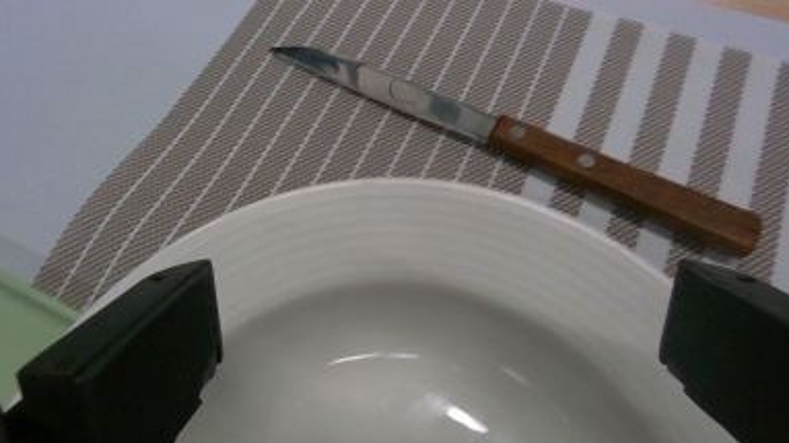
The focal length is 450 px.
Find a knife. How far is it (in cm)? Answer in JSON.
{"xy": [724, 225], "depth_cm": 15.0}
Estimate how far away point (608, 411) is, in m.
0.121
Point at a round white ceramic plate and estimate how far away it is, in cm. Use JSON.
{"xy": [441, 367], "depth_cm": 13.7}
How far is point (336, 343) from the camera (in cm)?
13.7
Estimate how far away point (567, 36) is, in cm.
19.9
